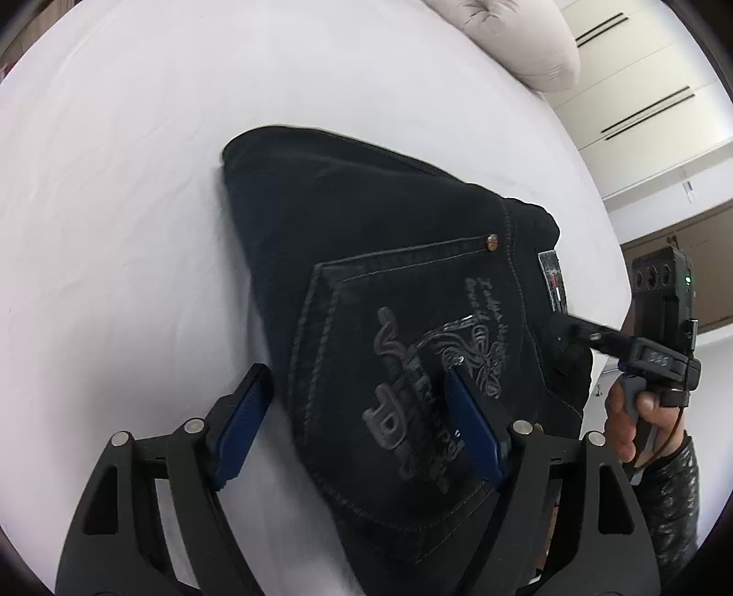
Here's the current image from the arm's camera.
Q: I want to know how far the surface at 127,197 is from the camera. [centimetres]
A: 12.8
